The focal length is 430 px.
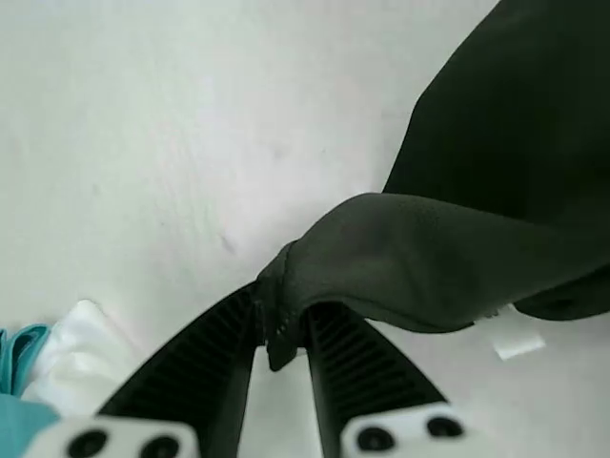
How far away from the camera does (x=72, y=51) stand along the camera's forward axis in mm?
273

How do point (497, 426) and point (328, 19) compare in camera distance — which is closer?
point (497, 426)

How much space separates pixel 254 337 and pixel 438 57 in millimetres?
139

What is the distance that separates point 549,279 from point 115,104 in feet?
0.772

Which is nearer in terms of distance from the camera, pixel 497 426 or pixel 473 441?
pixel 473 441

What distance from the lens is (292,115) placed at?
204mm

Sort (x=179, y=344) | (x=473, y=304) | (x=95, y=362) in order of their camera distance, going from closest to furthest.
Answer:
(x=179, y=344) → (x=473, y=304) → (x=95, y=362)

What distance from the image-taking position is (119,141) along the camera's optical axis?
0.799 ft

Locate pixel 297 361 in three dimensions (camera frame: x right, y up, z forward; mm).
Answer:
(-3, -56, 181)

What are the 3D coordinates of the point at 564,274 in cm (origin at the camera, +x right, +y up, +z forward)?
(8.0, -1.4, 13.3)

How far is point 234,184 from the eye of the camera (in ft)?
0.689

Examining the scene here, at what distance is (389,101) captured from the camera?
18.7 centimetres

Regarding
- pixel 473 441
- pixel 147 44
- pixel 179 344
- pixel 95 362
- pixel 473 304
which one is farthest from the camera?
pixel 147 44

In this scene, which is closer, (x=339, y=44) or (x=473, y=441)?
(x=473, y=441)

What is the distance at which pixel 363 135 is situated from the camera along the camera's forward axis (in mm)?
189

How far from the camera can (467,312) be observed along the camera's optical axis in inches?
5.57

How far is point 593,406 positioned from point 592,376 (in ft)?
0.033

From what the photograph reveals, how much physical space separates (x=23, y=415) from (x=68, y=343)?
0.046 m

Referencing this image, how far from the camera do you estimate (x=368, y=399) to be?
0.280 feet

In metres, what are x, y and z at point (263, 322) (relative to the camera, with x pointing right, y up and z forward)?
(-0.012, -0.027, 0.123)

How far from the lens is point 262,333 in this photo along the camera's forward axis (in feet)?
0.401

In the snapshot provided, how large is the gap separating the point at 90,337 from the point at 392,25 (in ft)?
0.671

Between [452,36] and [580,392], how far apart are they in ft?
0.472
